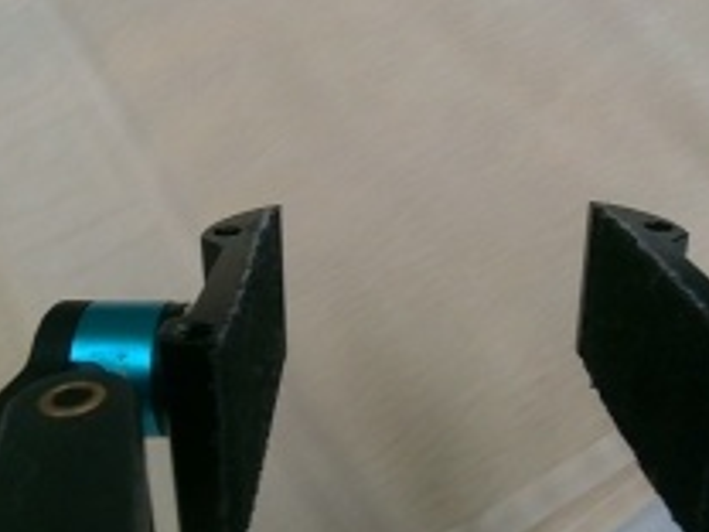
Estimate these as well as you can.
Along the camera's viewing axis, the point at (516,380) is 0.158 m out.
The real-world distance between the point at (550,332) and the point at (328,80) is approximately 0.092 m.
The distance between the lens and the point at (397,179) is 0.186 m.
